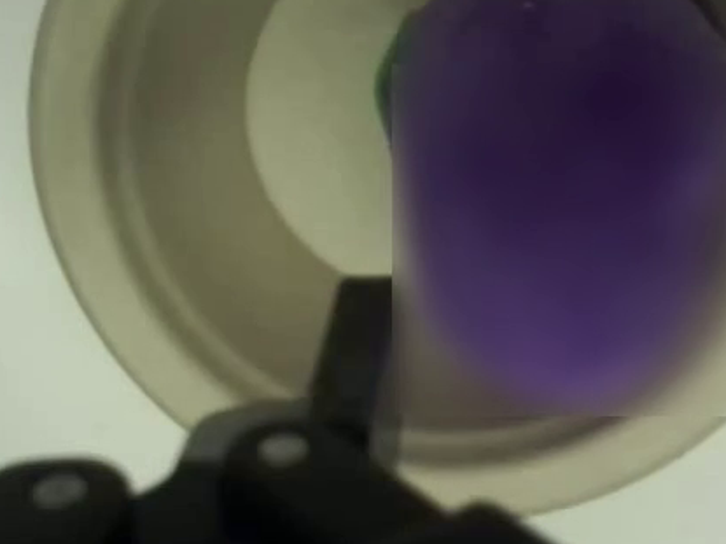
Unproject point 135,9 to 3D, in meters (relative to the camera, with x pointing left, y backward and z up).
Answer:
(0.046, -0.264, 0.054)

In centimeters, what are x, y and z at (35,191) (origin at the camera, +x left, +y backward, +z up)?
(6.7, -27.2, 1.7)

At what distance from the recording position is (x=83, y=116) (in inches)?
10.38

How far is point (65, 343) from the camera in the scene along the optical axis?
31.7 centimetres

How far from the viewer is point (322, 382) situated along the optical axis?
0.132 m

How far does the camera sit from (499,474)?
0.278 metres

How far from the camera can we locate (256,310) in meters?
0.280

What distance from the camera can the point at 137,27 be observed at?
266mm

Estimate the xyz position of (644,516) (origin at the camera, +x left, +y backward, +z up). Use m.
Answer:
(-0.069, -0.315, -0.060)

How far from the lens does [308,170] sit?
290 millimetres

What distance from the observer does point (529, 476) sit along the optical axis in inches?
10.90

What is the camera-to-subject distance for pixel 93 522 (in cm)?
11.0
